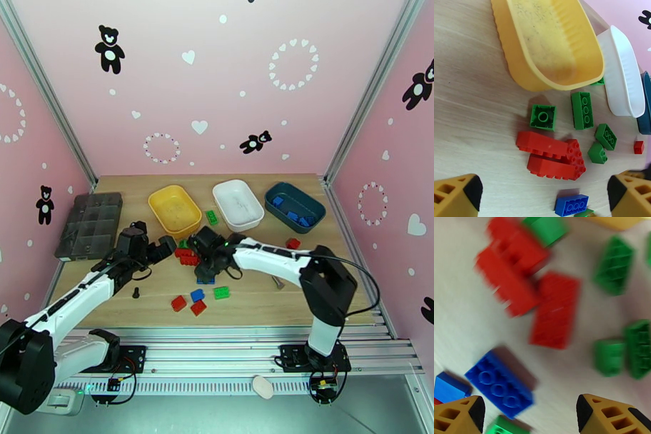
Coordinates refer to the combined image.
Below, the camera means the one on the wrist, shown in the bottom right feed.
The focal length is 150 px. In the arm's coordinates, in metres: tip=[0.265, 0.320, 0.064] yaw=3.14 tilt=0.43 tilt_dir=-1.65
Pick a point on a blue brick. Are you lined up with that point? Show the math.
Blue brick: pixel (499, 385)
Where the gripper would land: (528, 375)
Error right in the image ≈ -0.027 m
Error up in the image ≈ -0.002 m
Image right, in the arm's axes = (cos(yaw), sin(yaw)) = (cos(3.14), sin(3.14)) = (-1.000, 0.002)
Image up, in the arm's axes = (-sin(yaw), cos(yaw)) = (-0.002, -1.000)
Move = error right · image right + error up · image up = -0.027 · (-1.000, 0.002) + (-0.002) · (-0.002, -1.000) = (0.027, 0.002) m
Target = tip + move = (0.265, 0.320) + (0.027, 0.002) = (0.292, 0.322) m
Distance to move = √(0.027² + 0.002²) = 0.027 m
Lined up (within 0.02 m)? 0.027 ≥ 0.02, so no
